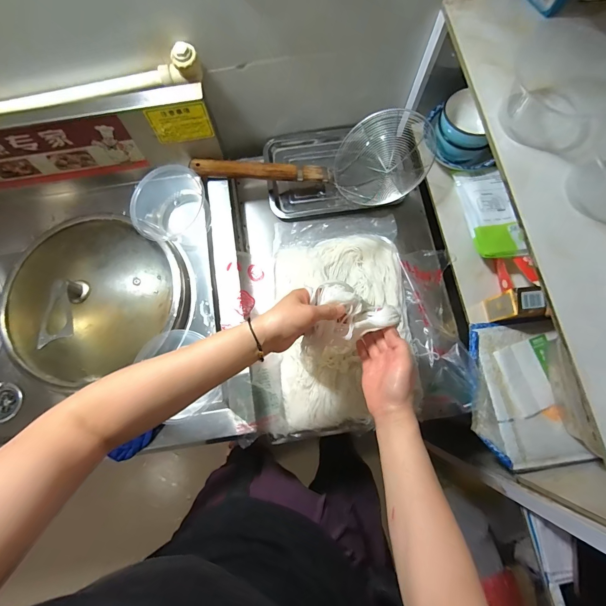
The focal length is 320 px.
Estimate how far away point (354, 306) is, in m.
0.42
